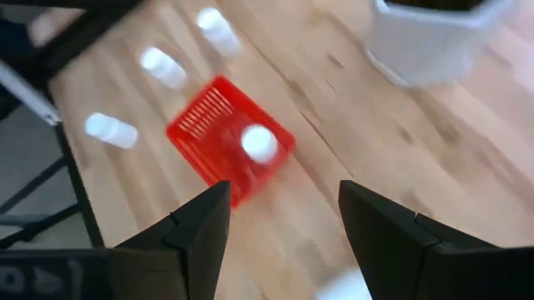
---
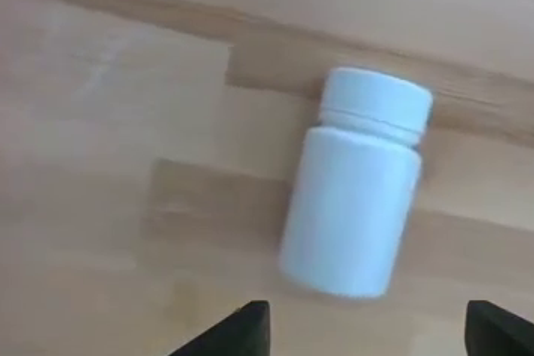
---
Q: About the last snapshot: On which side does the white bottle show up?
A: right
